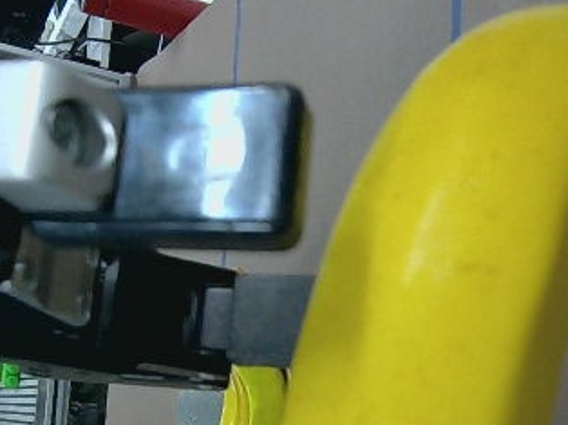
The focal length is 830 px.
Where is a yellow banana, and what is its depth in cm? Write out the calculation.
Pixel: (454, 270)
Edges: (298, 344), (550, 410)
Size in the image = sqrt((550 - 298)^2 + (410 - 344)^2) = 260 px
Real size ≈ 3.7 cm
Distance from the camera = focal length * real size / size in the image = 830 * 3.7 / 260 = 11.8 cm
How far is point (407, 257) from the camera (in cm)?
11.4
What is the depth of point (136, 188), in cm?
10.6
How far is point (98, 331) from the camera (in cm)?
20.3
